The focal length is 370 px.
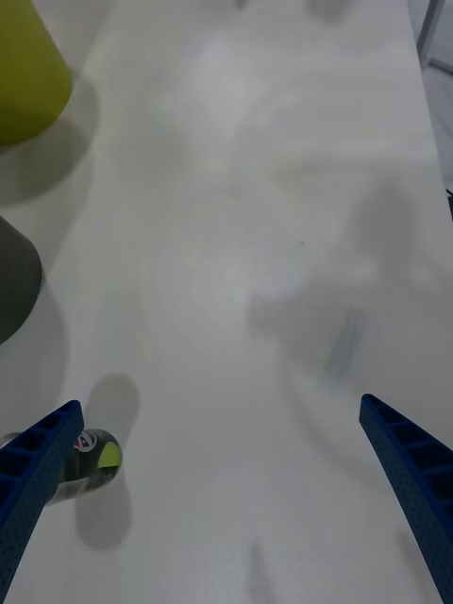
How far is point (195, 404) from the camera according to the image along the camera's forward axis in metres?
0.338

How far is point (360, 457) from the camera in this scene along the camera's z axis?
301 mm

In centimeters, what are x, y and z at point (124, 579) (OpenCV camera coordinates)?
(-8.5, 23.1, 30.8)

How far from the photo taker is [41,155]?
470 mm

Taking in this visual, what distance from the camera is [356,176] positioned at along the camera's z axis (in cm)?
37.8

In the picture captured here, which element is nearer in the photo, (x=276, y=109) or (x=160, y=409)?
(x=160, y=409)

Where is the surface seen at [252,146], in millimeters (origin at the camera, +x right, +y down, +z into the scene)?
(31, -176, 413)

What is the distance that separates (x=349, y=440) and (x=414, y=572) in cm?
9.9

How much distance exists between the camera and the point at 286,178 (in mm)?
392

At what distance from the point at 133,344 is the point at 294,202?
8.61 inches

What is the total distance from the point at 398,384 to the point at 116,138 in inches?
16.37

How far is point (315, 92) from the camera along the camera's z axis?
1.378 ft

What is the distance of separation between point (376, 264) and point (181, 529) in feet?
0.955

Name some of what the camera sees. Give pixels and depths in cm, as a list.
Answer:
- can (85, 462): 28.6 cm

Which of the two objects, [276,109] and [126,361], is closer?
[126,361]

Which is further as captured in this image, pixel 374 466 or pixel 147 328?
pixel 147 328

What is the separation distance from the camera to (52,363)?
379 millimetres

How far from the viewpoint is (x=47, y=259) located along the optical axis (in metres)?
0.419
